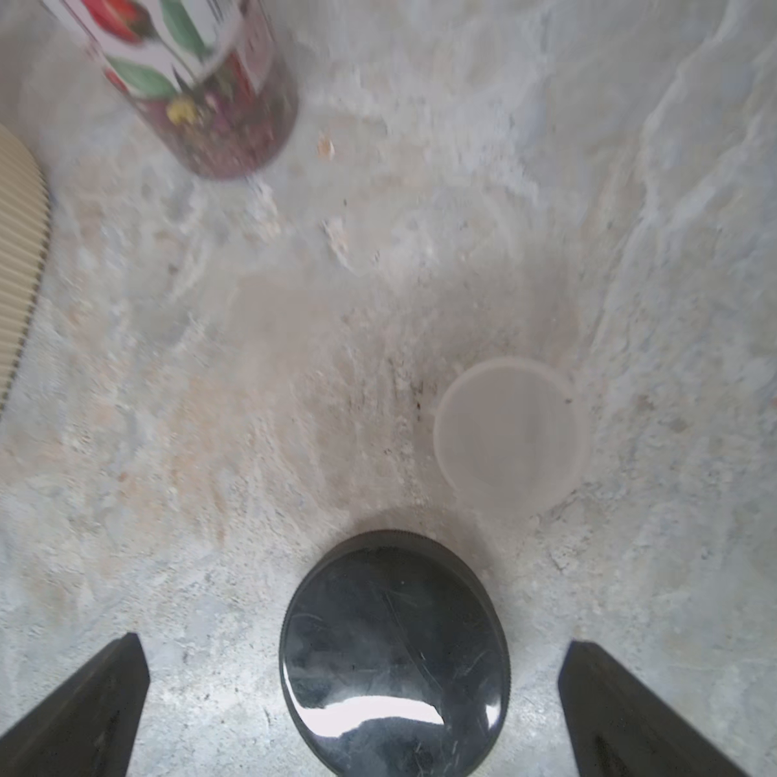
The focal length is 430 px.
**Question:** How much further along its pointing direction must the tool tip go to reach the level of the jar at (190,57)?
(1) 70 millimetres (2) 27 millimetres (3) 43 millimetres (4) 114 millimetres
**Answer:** 4

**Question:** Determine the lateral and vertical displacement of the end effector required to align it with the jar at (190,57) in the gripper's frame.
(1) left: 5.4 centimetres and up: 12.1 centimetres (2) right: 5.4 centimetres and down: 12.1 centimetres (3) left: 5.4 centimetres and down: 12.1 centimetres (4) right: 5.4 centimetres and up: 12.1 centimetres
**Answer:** 1

